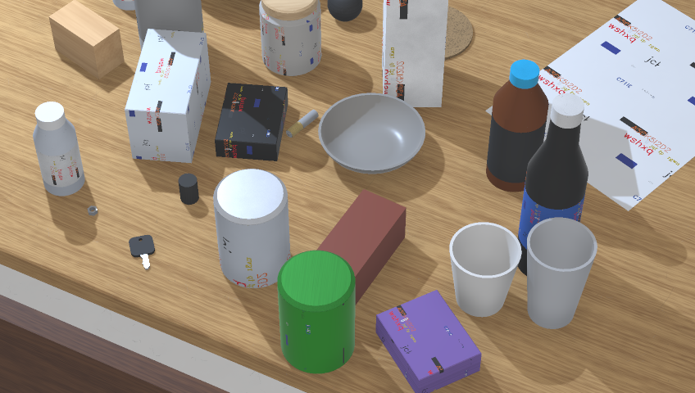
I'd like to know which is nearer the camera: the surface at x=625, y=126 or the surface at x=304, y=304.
The surface at x=304, y=304.
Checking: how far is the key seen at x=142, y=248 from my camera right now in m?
1.57 meters.
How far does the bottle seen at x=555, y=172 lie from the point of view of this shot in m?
1.43 meters.
